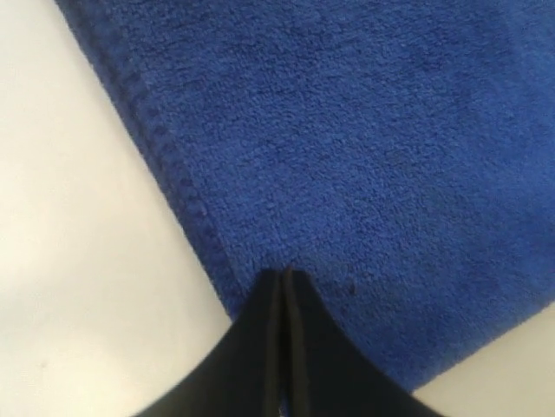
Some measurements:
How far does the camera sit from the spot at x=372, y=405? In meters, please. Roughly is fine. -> I'd say 0.06m.
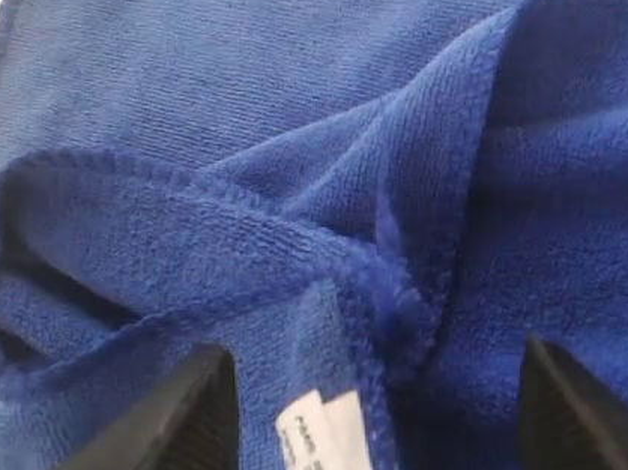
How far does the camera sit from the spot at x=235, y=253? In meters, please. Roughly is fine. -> I'd say 0.16m.
